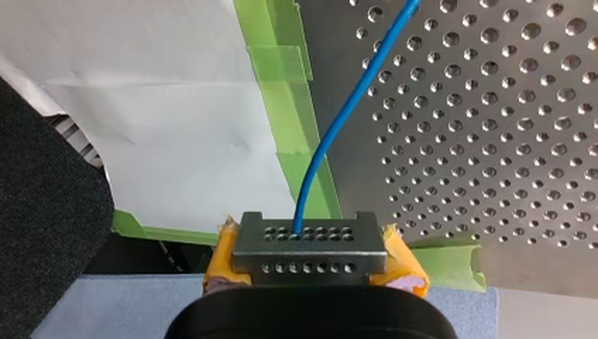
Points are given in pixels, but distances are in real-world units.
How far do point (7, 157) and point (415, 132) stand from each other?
1.334ft

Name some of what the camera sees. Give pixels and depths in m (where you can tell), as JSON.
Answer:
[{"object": "blue cable", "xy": [336, 129]}, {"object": "green tape", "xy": [296, 141], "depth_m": 0.335}]

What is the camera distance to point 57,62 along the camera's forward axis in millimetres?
400

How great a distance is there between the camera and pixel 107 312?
0.553 meters

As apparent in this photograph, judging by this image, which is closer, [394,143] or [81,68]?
[394,143]

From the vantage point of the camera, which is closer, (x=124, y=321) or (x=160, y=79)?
(x=160, y=79)

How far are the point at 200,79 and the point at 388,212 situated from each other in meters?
0.187

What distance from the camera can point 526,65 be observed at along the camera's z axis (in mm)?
239

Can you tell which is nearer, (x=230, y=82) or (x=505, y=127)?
(x=505, y=127)

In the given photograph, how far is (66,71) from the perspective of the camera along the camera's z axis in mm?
404

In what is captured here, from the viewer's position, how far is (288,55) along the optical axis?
0.283m

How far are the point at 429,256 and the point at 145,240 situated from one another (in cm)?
65.4

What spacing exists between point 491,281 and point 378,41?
24.2 centimetres

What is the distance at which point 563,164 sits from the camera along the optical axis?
0.892 ft

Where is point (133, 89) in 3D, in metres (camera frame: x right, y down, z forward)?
(-0.149, -0.081, 0.378)

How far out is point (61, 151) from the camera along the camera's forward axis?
0.482 meters

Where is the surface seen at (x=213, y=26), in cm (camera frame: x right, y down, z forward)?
(-5.9, -10.6, 29.0)

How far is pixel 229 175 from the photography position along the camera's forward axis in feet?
1.311
